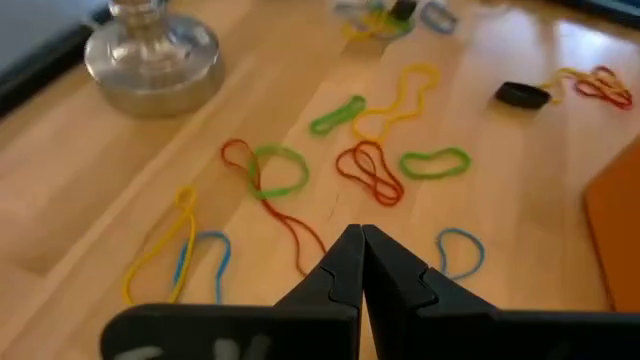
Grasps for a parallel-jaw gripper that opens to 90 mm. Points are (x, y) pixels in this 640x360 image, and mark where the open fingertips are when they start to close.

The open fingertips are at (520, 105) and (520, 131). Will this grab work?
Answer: No

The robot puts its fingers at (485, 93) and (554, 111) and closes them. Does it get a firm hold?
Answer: Yes

